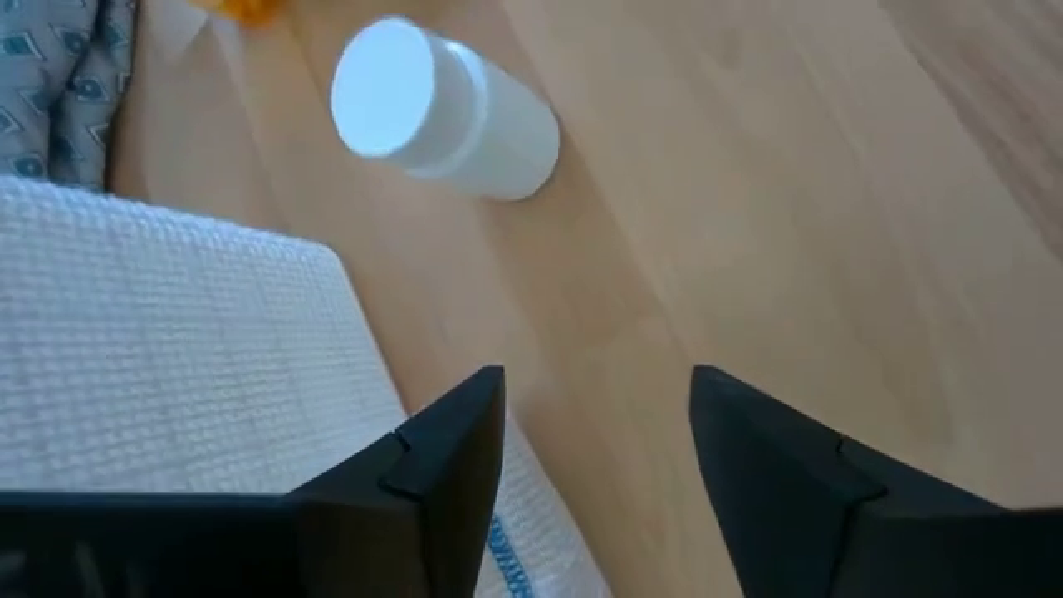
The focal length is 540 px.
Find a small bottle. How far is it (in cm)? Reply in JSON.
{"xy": [437, 115], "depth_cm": 14.3}
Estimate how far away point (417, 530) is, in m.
0.06
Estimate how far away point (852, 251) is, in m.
0.16
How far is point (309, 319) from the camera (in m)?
0.22
